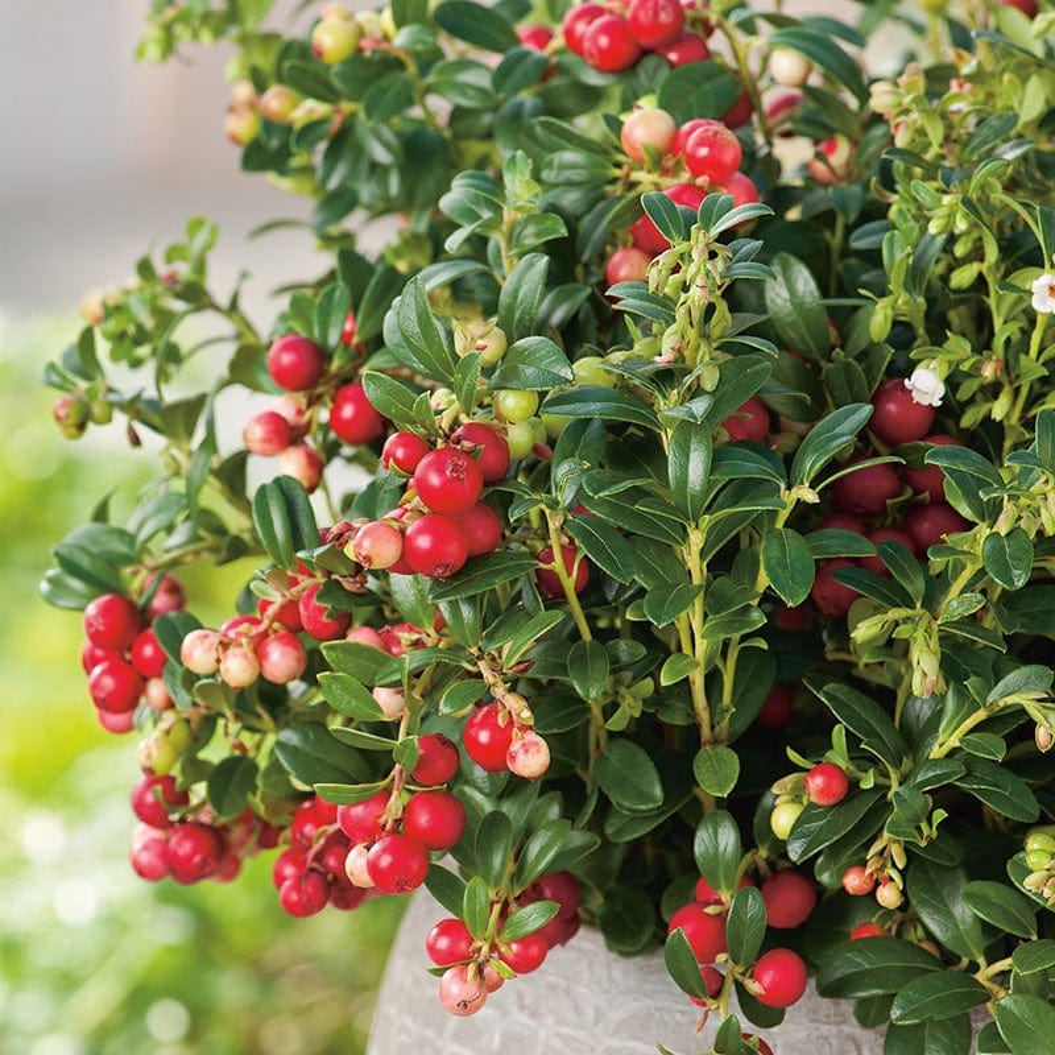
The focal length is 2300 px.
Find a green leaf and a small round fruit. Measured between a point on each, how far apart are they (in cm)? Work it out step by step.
Green leaf: pixel (873, 968), depth ≈ 32.3 cm
Small round fruit: pixel (898, 414), depth ≈ 33.4 cm
Offset in the image plane ≈ 7.8 cm
Depth offset = 33.4 - 32.3 = 1.1 cm
Distance = √(offset in the image plane² + depth offset²) = √(7.8² + 1.1²) = 7.9 cm
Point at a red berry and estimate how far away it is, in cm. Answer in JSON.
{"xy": [449, 480], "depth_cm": 29.7}
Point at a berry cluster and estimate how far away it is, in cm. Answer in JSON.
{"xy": [500, 947], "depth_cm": 31.6}
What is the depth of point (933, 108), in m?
0.348
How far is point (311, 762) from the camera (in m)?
0.342
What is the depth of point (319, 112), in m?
0.400
